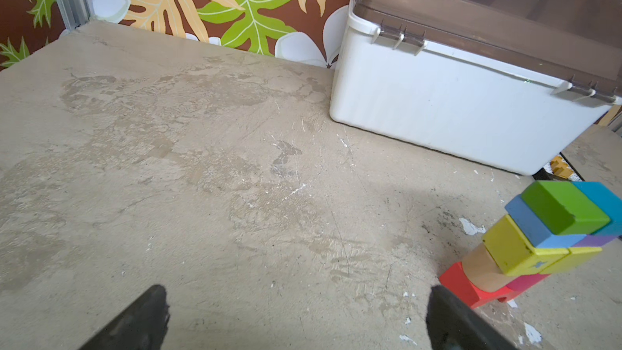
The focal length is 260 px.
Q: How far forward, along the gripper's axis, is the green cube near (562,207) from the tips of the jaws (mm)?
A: 63 mm.
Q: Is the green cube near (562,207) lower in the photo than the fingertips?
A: No.
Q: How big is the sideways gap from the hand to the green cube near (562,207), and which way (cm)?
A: Best guess: 15.9 cm to the right.
